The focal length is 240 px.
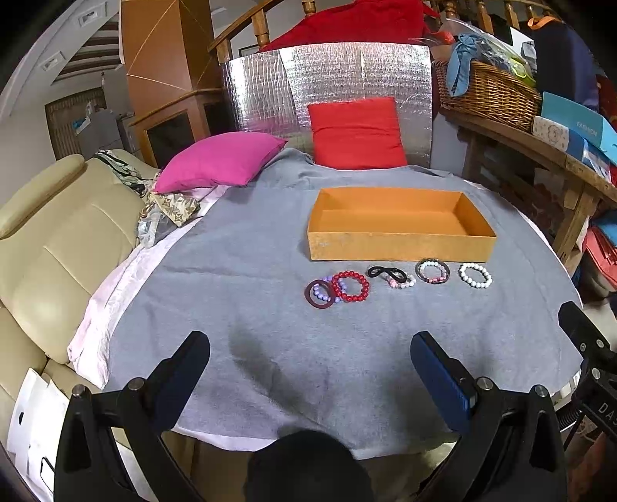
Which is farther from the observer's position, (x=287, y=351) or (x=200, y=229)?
(x=200, y=229)

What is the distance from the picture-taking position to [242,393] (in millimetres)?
271

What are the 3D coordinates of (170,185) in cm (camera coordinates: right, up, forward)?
(-46.1, 26.6, 66.5)

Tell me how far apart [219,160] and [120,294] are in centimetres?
46.6

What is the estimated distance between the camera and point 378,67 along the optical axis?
30.31 inches

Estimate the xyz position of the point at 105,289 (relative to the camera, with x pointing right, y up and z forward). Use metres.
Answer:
(-0.582, -0.071, 0.491)

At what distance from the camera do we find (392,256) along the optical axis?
40.6 centimetres

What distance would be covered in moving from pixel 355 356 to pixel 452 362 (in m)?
0.234

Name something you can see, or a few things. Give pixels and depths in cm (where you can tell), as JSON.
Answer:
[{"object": "beige sofa", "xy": [46, 247]}, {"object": "empty orange box", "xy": [401, 246], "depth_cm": 38.8}, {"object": "white bead bracelet", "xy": [475, 275]}, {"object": "red bead bracelet", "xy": [351, 286]}, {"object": "pink cushion", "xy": [219, 162], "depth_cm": 60.8}, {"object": "grey cloth", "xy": [231, 294], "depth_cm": 40.9}]

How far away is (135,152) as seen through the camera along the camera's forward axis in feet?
2.936

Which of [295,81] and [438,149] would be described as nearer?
[295,81]

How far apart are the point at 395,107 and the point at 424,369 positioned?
1177 millimetres

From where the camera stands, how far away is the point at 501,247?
1.296 feet

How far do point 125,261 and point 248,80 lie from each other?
0.967 metres

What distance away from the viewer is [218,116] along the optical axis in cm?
96.2

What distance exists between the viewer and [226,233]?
57.4cm

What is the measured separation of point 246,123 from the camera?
101.5 centimetres
